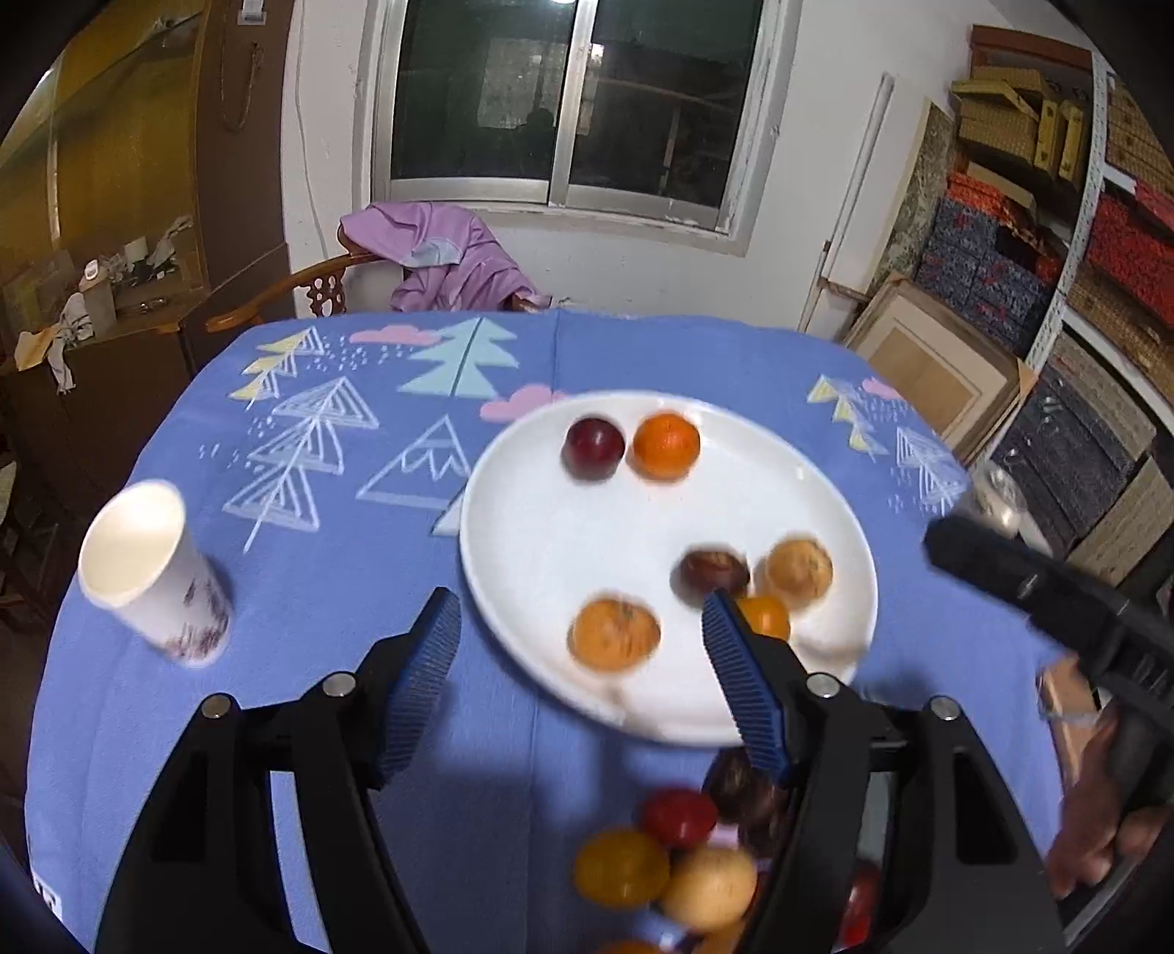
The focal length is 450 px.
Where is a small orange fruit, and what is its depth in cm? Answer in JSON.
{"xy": [666, 445], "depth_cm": 29.7}
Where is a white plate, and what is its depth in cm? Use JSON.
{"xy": [548, 541], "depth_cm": 26.7}
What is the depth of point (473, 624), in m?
0.23
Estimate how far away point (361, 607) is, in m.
0.22
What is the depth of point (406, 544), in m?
0.26
